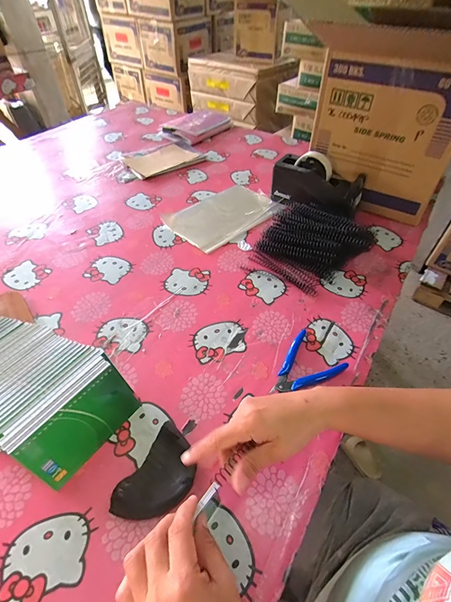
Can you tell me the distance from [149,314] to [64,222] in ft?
1.195

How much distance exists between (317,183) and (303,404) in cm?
53.4

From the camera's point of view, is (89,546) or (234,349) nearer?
(89,546)

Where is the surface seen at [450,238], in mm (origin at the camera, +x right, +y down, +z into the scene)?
(1091, -302, 1497)

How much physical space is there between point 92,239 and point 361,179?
58.8cm

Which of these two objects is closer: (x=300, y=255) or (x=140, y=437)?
(x=140, y=437)

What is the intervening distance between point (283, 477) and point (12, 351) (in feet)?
1.224

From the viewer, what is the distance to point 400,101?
0.567 m

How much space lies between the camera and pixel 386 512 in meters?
0.423

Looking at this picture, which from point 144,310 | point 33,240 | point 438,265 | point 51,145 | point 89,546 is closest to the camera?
point 89,546

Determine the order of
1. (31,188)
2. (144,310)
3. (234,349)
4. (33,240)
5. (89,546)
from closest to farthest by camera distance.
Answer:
(89,546)
(234,349)
(144,310)
(33,240)
(31,188)

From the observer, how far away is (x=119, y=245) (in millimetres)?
657

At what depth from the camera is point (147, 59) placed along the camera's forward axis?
2232 mm

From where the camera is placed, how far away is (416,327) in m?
1.542

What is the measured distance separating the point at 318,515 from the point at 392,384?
113.1cm

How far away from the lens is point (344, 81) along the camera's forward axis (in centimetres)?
59.6

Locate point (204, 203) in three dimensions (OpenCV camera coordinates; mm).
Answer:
(-52, -240, 759)

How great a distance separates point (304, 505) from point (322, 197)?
59.0cm

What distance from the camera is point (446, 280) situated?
1.577m

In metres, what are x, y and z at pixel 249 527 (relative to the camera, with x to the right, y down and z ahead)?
(0.026, 0.249, 0.339)

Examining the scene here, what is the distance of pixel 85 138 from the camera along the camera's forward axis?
1061 millimetres

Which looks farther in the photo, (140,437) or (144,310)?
(144,310)

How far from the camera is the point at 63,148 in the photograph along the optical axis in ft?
3.305
